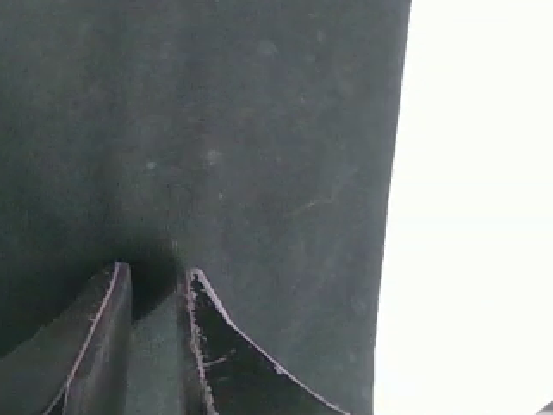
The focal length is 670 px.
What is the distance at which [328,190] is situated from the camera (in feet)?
0.538

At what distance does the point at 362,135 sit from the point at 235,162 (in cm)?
3.7

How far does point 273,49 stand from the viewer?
0.139 m

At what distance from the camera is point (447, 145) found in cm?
20.4

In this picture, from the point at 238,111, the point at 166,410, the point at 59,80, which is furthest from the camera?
the point at 166,410

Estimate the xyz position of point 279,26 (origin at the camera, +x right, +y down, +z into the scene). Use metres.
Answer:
(0.000, -0.037, 0.138)

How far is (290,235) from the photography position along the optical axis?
0.161m

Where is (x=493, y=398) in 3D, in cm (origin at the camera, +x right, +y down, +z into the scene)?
(8.8, 7.8, 29.4)

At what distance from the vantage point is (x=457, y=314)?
248mm

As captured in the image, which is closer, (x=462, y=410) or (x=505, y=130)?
(x=505, y=130)

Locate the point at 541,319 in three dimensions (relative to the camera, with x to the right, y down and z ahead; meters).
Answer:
(0.106, 0.045, 0.289)

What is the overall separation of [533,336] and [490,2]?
6.18 inches

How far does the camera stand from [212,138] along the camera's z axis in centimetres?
13.8

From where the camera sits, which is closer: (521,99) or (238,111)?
(238,111)

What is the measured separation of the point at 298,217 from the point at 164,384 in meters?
0.050

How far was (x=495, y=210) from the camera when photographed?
0.768 feet

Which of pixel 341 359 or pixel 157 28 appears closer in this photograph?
pixel 157 28

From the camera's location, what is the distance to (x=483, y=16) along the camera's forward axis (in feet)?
0.618

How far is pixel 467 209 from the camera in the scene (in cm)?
22.4

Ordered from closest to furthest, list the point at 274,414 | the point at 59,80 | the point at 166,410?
the point at 274,414, the point at 59,80, the point at 166,410

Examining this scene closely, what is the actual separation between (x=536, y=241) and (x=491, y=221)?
0.111 ft

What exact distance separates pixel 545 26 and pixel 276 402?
0.555ft
